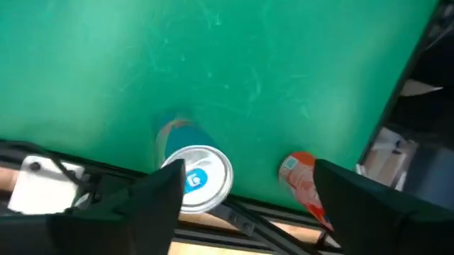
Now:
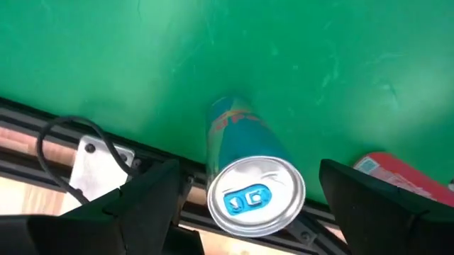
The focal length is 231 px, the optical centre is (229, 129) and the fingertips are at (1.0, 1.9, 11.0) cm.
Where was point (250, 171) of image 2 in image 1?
[189, 159]
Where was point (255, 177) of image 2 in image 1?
[194, 163]
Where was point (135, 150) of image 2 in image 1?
[84, 165]
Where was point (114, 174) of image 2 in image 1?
[60, 190]
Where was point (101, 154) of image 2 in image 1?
[47, 172]
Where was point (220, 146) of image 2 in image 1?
[165, 147]
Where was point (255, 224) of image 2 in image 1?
[199, 203]
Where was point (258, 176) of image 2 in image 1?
[195, 162]
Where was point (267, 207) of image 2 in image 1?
[206, 186]
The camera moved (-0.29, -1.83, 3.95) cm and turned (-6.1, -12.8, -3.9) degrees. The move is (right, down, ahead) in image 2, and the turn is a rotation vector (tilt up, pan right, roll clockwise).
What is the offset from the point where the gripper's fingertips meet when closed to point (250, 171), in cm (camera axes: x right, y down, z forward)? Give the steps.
Same point in image 1: (189, 159)
Lens distortion: small
With the camera's turn undone = (189, 159) rotated by (6.1, 12.8, 3.9) degrees = (240, 133)
Parallax in y = 133 - 171 = -38 px
Pixels from centre = 133 - 129 = 4 px
Depth = (focal length · move down - pixels from centre · move ahead) / parallax = (231 · (-1.83) - 4 · 3.95) / (-38) = (-422.73 - 15.8) / (-38) = -438.53 / (-38) = 11.5 cm
Right of the camera = (x - centre x) · depth / focal length = (250 - 229) · 11.5 / 231 = 1.0 cm
Down from the camera = (y - centre y) · depth / focal length = (171 - 129) · 11.5 / 231 = 2.1 cm
Offset = (right, down, depth) - fingertips = (1.0, 2.1, 11.5) - (1.0, 1.9, 11.0) = (0.0, 0.2, 0.5) cm
Would closing now pinch that exact spot? maybe
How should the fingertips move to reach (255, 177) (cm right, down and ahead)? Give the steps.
Same point in image 1: (194, 163)
Lens distortion: small
With the camera's turn undone = (194, 163) rotated by (6.1, 12.8, 3.9) degrees = (245, 137)
Parallax in y = 137 - 177 = -40 px
Pixels from centre = 137 - 129 = 8 px
Depth = (focal length · move down - pixels from centre · move ahead) / parallax = (231 · (-1.83) - 8 · 3.95) / (-40) = (-422.73 - 31.6) / (-40) = -454.33 / (-40) = 11.4 cm
Right of the camera = (x - centre x) · depth / focal length = (255 - 229) · 11.4 / 231 = 1.3 cm
Down from the camera = (y - centre y) · depth / focal length = (177 - 129) · 11.4 / 231 = 2.4 cm
Offset = (right, down, depth) - fingertips = (1.3, 2.4, 11.4) - (1.0, 1.9, 11.0) = (0.3, 0.5, 0.4) cm
Would closing now pinch that exact spot? yes
